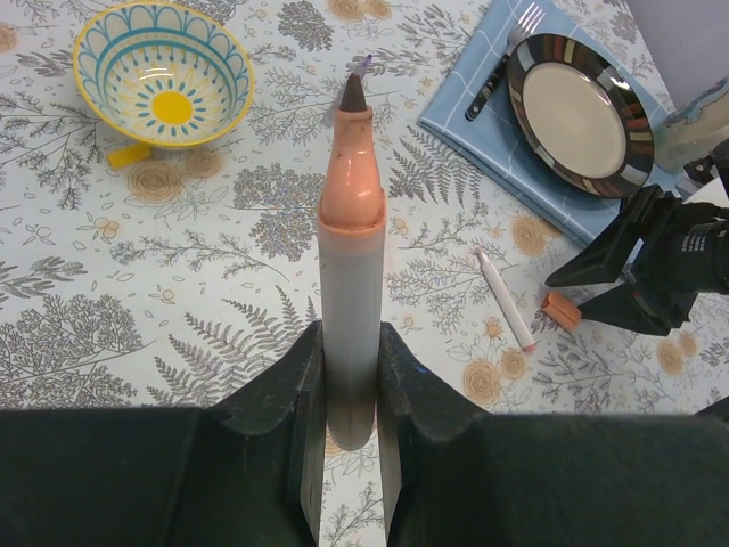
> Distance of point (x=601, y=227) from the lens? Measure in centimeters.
Roughly 51.6 cm.
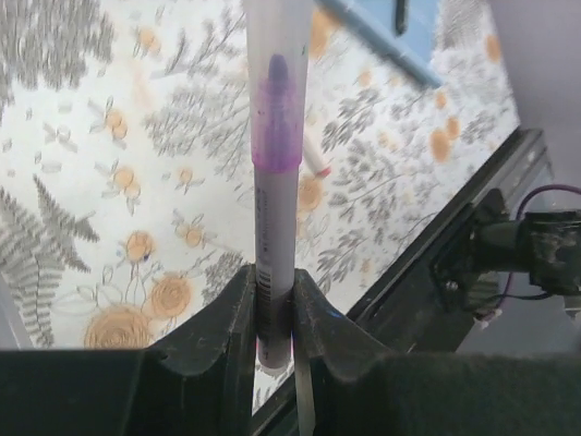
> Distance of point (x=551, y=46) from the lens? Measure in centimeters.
Roughly 62.6 cm.
